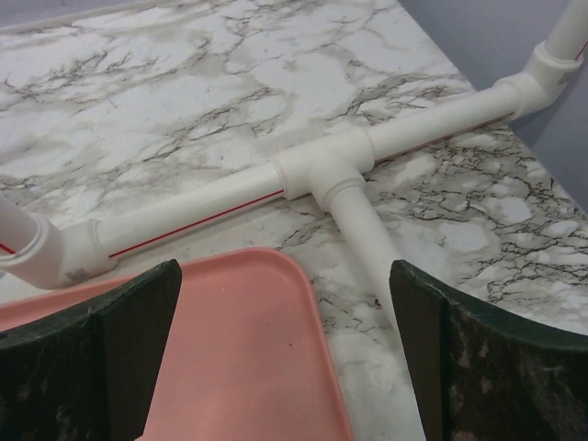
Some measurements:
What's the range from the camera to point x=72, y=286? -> 22cm.
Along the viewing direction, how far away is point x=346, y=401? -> 19cm.
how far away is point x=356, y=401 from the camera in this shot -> 19cm.
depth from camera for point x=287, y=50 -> 35cm.
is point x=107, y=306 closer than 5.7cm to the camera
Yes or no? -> No.
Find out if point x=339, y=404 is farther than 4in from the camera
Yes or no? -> Yes.
